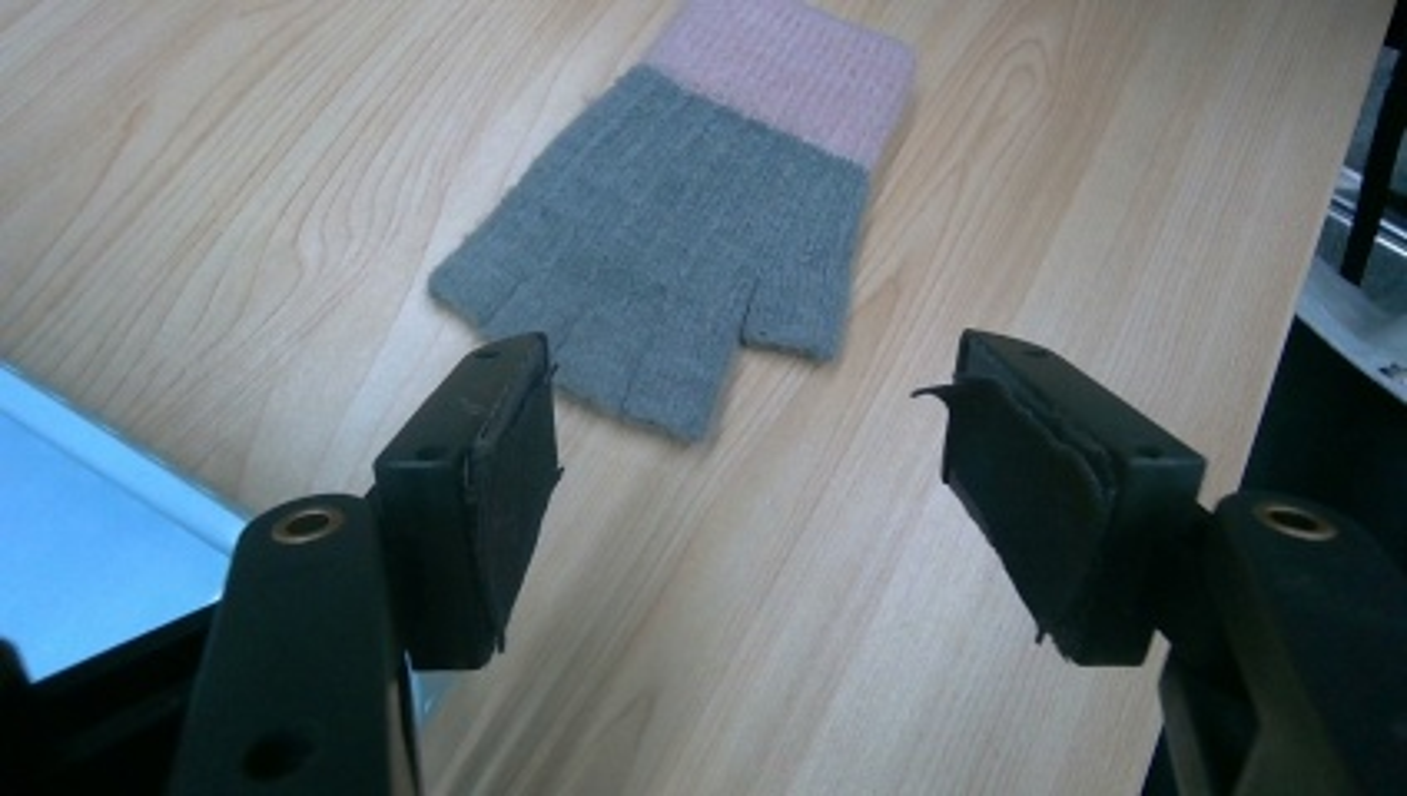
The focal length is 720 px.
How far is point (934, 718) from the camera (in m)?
0.190
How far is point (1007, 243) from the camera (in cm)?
23.8
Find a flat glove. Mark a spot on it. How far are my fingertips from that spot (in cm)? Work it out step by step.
Where the fingertips would meet: pixel (768, 411), depth ≈ 11.2 cm
Flat glove: pixel (698, 250), depth ≈ 21.6 cm
Ahead = object depth - fingertip depth = 21.6 - 11.2 = 10.4 cm
Right of the fingertips ≈ -1.1 cm
Down from the fingertips ≈ -4.6 cm
Straight-line distance = √(ahead² + right² + down²) = √(10.4² + (-1.1)² + (-4.6)²) = 11.4 cm
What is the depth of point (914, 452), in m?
0.212
